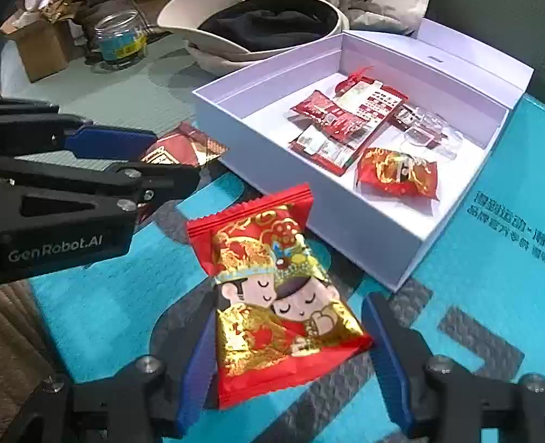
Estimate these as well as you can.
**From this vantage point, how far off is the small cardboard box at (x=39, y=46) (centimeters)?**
Its depth is about 44.0 centimeters.

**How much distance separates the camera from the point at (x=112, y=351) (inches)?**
The depth is 7.6 inches.

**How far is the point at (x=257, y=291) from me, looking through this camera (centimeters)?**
Looks like 11.6 centimeters.

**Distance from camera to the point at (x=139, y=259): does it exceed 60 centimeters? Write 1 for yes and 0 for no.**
0

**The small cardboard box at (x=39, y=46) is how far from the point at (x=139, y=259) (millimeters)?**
518 millimeters

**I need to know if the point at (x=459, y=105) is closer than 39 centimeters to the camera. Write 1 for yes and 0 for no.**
1

